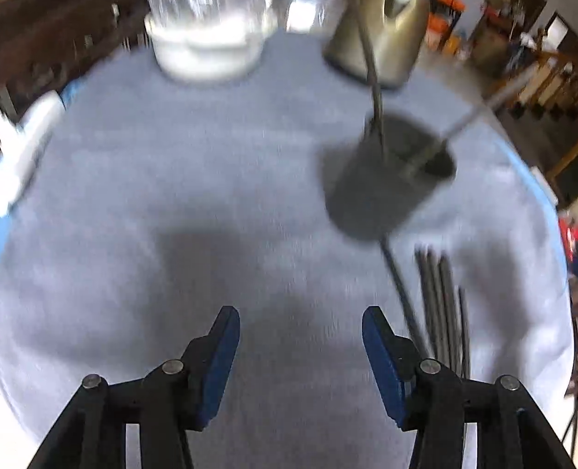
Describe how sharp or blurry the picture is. The picture is somewhat soft and blurry overall.
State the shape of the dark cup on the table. It is roughly cylindrical with an open round top.
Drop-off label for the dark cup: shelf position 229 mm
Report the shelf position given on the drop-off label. The shelf position given is 229 mm.
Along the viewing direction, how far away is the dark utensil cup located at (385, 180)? 8.2 inches
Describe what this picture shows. A gripper's dark fingers reach over a grey-blue surface with a dark cup holding long items, several thin dark sticks lying beside it, and a white container and a gold-toned one at the back.
